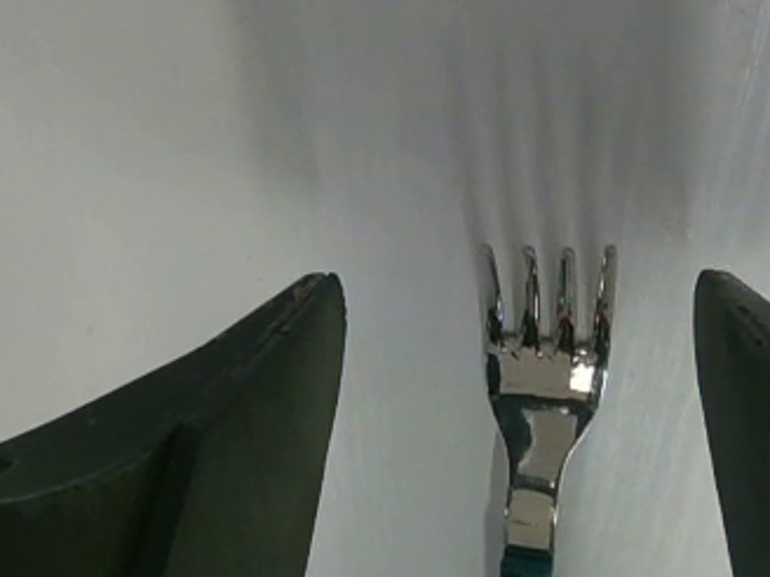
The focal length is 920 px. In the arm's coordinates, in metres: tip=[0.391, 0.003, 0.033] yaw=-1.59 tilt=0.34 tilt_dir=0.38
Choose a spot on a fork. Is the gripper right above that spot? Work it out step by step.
Fork: at (548, 378)
Where the gripper would land: (529, 238)
Offset right in the picture ≈ 0.004 m
Offset up in the picture ≈ -0.035 m
Picture right, in the arm's axes = (cos(yaw), sin(yaw)) = (cos(-1.59), sin(-1.59)) = (-0.019, -1.000)
Picture up, in the arm's axes = (-sin(yaw), cos(yaw)) = (1.000, -0.019)
Move = offset right × picture right + offset up × picture up = 0.004 × (-0.019, -1.000) + (-0.035) × (1.000, -0.019) = (-0.035, -0.003) m
Target = tip + move = (0.391, 0.003) + (-0.035, -0.003) = (0.356, 0.000) m
Length of the move = √((-0.035)² + (-0.003)²) = 0.035 m
Lined up (within 0.02 m)? 0.035 ≥ 0.02, so no
